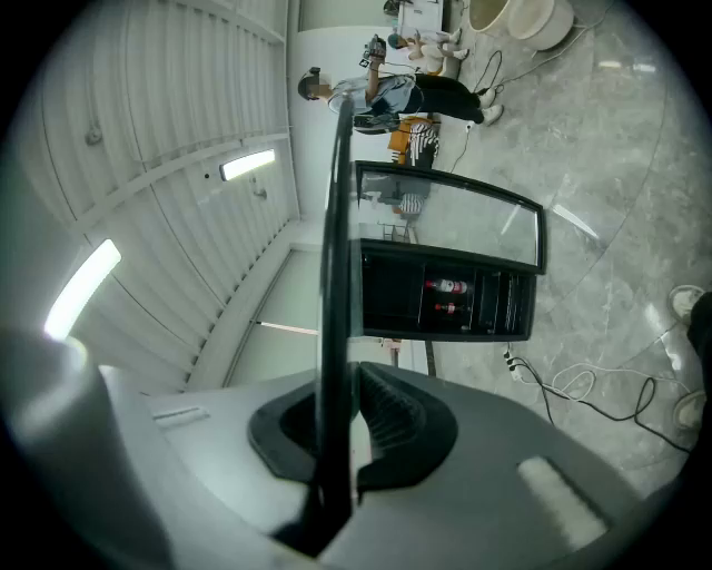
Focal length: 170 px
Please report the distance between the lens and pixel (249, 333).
It's about 2.15 m away.
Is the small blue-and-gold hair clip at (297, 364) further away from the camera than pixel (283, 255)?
I don't see a small blue-and-gold hair clip.
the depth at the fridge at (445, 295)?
Depth: 0.82 m.
